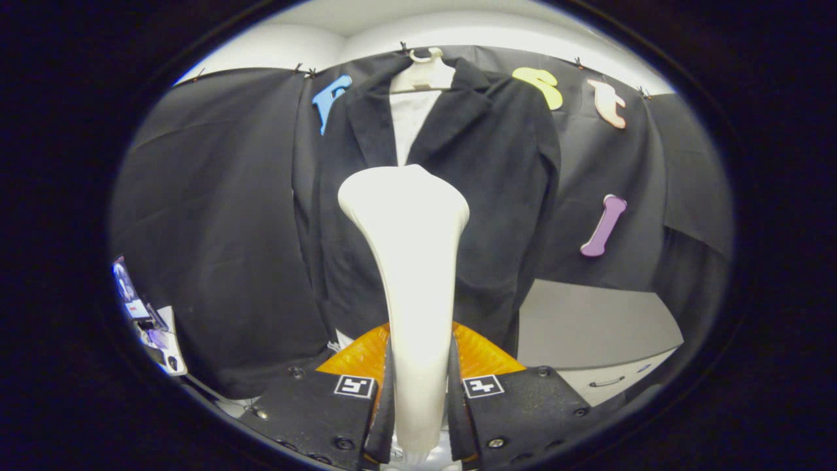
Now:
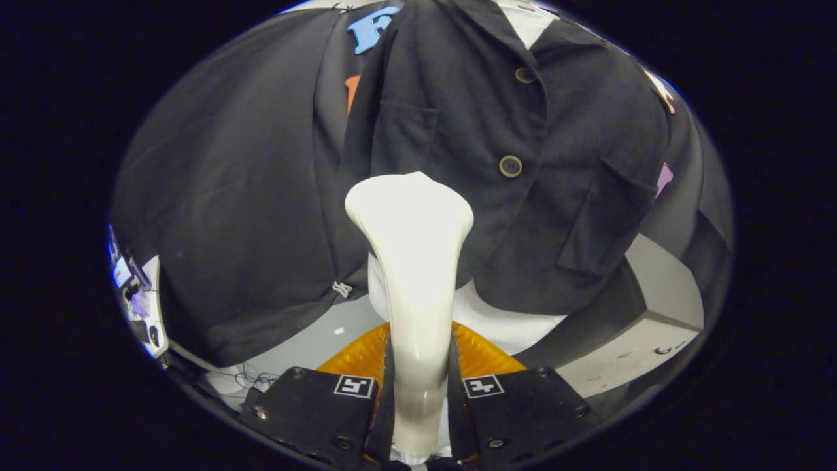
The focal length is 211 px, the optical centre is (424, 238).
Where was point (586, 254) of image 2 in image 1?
hidden
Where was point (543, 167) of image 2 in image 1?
hidden
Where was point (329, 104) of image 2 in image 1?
[306, 193]
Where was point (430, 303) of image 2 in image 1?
moved
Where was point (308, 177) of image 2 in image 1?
[297, 257]
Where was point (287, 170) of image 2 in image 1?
[279, 251]
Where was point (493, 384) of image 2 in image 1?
on the gripper
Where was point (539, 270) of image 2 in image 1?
hidden
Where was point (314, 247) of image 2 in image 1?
[307, 312]
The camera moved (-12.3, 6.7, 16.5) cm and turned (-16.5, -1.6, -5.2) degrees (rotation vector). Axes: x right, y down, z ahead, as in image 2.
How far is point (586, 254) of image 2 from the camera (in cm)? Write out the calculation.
In image 1: hidden, so can't triangulate
Depth ≈ 18.2 cm
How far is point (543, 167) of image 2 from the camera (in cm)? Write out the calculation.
In image 1: hidden, so can't triangulate
Depth ≈ 15.4 cm
